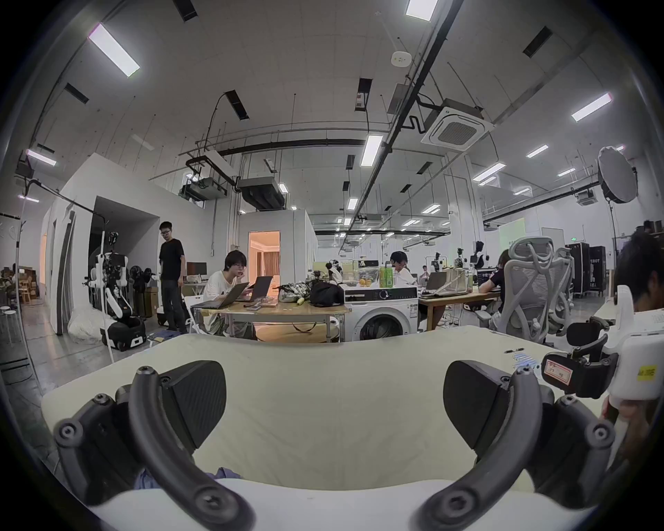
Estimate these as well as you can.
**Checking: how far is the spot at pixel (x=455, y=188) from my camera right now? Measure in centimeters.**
575.1 cm.

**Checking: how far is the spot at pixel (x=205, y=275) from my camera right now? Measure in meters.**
5.114 m.

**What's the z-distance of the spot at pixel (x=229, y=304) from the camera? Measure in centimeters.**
129.2 cm.

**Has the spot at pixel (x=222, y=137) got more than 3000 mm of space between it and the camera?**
Yep.

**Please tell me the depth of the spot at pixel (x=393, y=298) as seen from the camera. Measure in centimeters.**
142.5 cm.

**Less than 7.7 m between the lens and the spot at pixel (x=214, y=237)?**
Yep.

